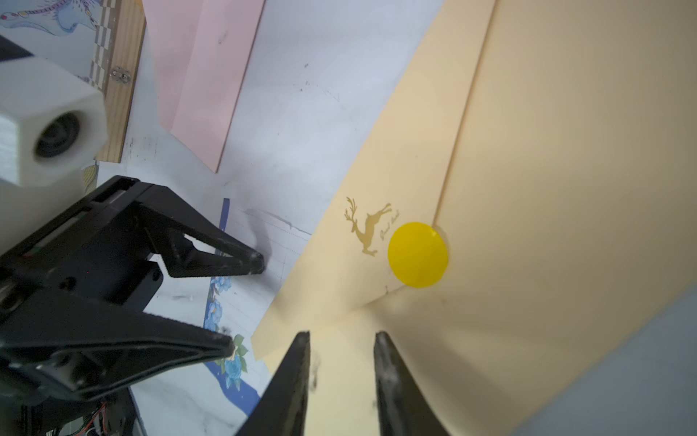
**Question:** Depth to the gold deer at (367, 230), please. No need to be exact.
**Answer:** 121 millimeters.

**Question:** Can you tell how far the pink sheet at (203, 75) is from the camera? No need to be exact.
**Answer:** 231 millimeters.

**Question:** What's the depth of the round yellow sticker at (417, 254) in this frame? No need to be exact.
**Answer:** 107 millimeters.

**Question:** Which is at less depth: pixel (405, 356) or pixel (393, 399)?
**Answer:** Pixel (393, 399).

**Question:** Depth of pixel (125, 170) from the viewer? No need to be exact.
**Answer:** 361 millimeters.

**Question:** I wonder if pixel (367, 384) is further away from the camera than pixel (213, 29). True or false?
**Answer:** False.

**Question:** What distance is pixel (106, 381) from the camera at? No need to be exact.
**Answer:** 111 millimeters.

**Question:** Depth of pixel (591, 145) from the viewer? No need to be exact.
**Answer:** 76 millimeters.

